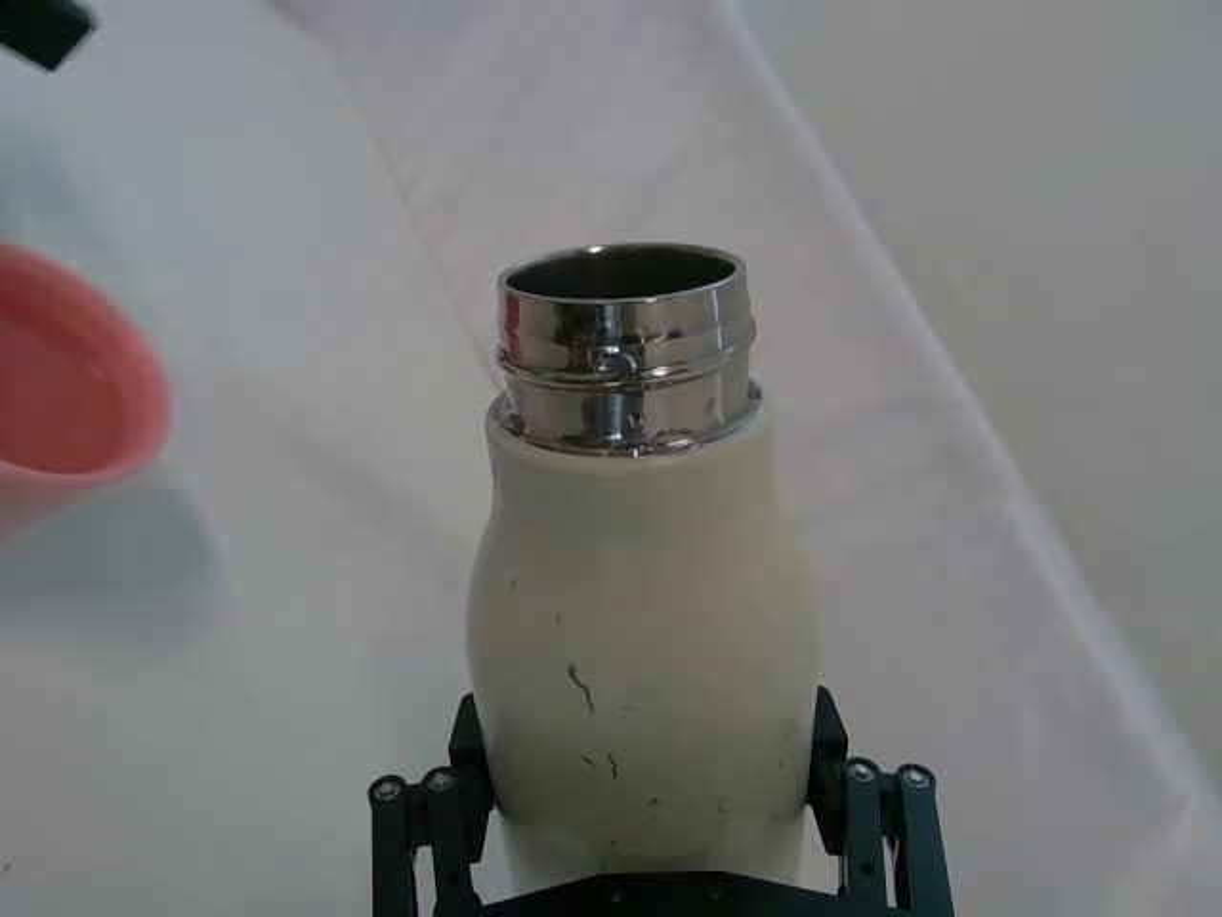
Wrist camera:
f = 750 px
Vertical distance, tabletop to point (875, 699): 15.1 centimetres
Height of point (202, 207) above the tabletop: 0.0 centimetres
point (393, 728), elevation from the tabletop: 0.0 centimetres
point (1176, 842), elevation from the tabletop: 26.6 centimetres
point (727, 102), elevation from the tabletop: 26.0 centimetres
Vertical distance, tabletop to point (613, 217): 15.1 centimetres
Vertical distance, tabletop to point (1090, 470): 34.4 centimetres
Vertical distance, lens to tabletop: 23.5 centimetres
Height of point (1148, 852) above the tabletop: 25.0 centimetres
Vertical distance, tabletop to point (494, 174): 8.5 centimetres
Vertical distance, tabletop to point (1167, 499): 37.4 centimetres
